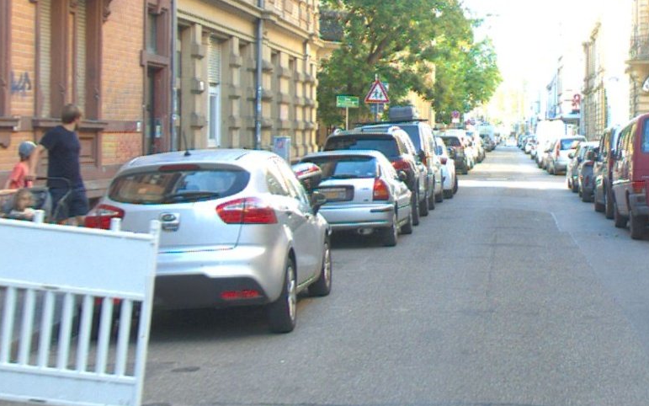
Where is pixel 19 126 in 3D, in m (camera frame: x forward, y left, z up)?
(17.20, 3.73, 0.90)

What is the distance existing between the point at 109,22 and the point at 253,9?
1075 centimetres

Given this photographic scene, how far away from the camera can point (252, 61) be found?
107ft

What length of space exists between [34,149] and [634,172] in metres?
9.87

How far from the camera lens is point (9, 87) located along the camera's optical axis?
17001 mm

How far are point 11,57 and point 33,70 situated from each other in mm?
904

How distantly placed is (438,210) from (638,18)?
108ft

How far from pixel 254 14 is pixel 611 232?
12.0 meters

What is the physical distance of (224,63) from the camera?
3069cm

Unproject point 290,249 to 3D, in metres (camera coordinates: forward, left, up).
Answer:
(11.09, 0.26, -0.36)

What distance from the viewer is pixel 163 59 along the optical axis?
2421 centimetres

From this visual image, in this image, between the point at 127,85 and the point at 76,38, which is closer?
the point at 76,38

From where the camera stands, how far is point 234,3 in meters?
29.4

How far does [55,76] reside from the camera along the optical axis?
19176mm

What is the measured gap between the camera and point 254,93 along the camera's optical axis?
32.7m

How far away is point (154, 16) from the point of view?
24.7 meters

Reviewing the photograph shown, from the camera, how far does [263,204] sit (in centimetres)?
1096

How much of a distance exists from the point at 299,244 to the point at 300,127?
1088 inches

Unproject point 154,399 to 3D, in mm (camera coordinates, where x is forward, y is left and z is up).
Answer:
(8464, 1022, -1134)
